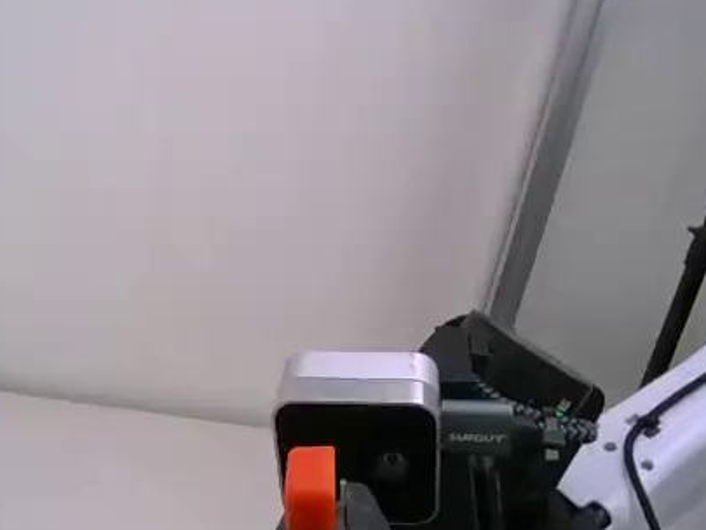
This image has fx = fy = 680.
Measured from the camera, the point at <42, 438> is 86.2 cm away.
The depth at the point at <258, 237> is 90.6 cm.
In the comparison between the point at <668, 251> and the point at <194, 61>, the closer to the camera is the point at <194, 61>.
distance from the point at <68, 46> to the point at <258, 237> is roughly 32.8 cm
Behind the point at <68, 46>, at a greater camera distance, sits the point at <389, 281>, by 14.0 cm.
